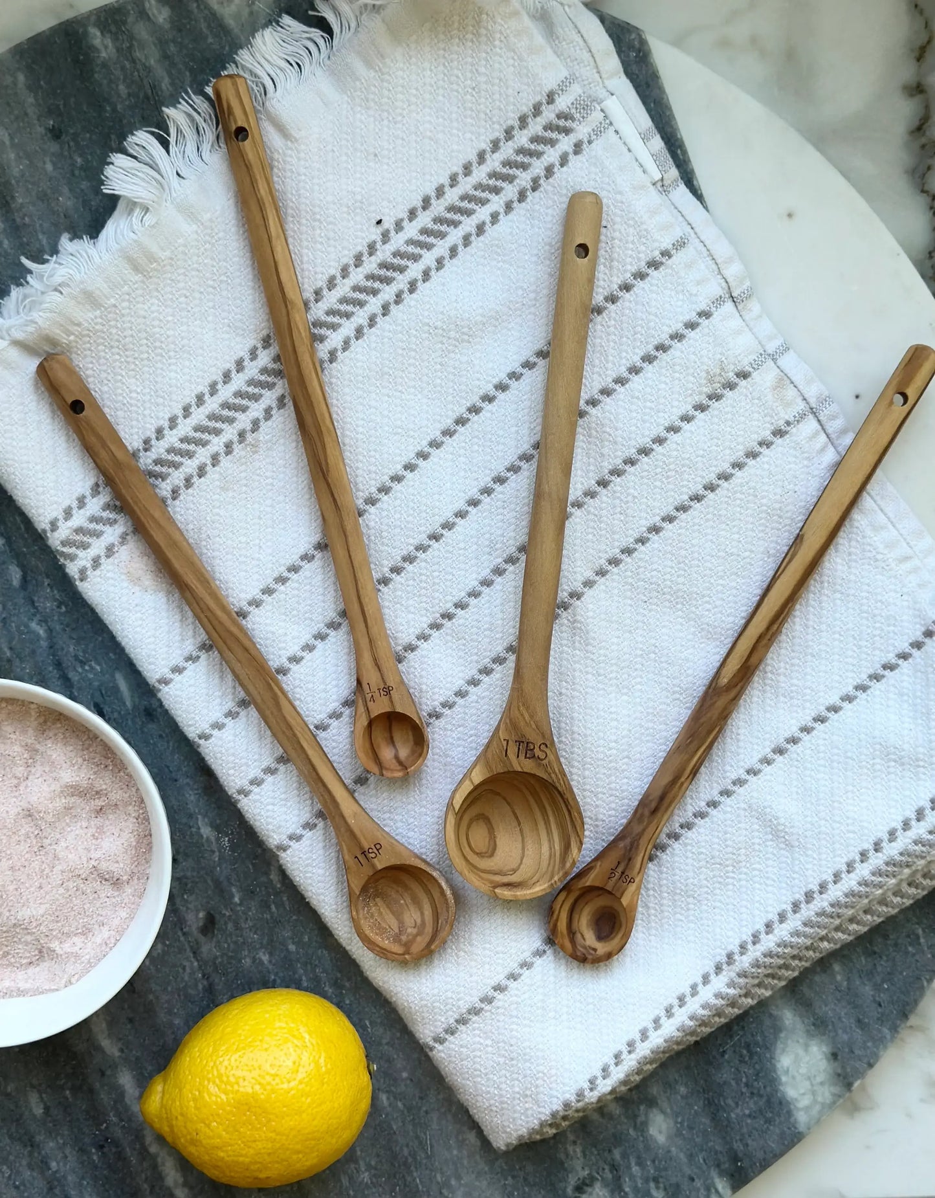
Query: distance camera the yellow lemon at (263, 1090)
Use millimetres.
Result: About 534 millimetres.
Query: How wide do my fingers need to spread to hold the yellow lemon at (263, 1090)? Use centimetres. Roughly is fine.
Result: About 6 centimetres.
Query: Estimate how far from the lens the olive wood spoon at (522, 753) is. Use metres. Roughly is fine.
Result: About 0.57 metres.
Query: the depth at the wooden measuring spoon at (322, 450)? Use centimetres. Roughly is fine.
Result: About 57 centimetres.
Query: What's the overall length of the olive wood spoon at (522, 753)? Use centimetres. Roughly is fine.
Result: About 25 centimetres.
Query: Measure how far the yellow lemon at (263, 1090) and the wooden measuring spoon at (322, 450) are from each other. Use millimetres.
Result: About 218 millimetres.
